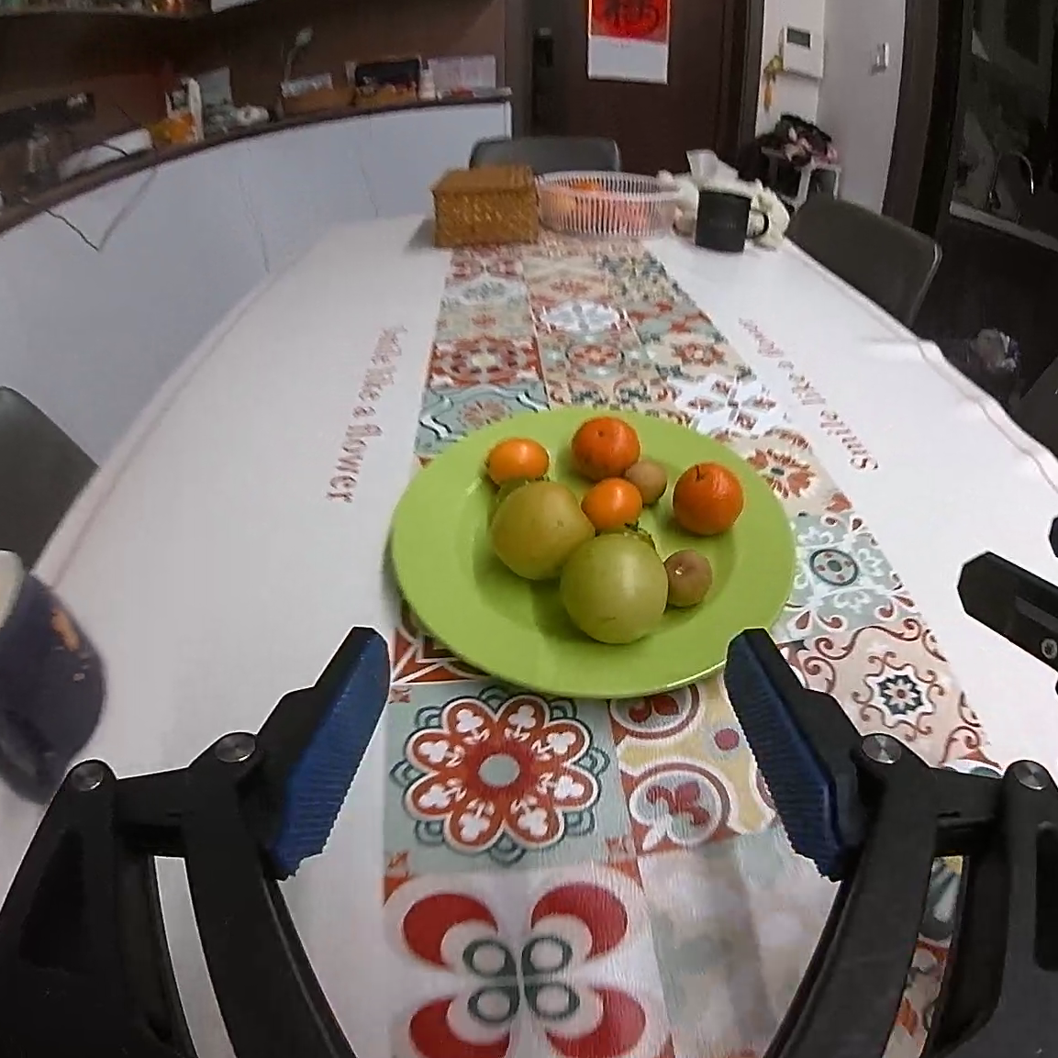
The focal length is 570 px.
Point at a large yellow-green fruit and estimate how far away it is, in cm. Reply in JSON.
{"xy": [541, 526], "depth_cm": 26.4}
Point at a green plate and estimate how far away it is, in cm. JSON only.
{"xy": [506, 626], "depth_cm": 25.7}
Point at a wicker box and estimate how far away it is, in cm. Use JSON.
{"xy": [490, 203], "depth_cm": 75.2}
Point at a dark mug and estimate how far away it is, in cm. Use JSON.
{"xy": [725, 211], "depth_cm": 76.7}
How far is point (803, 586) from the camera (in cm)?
29.2
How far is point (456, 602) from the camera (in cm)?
26.4
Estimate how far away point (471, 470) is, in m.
0.340
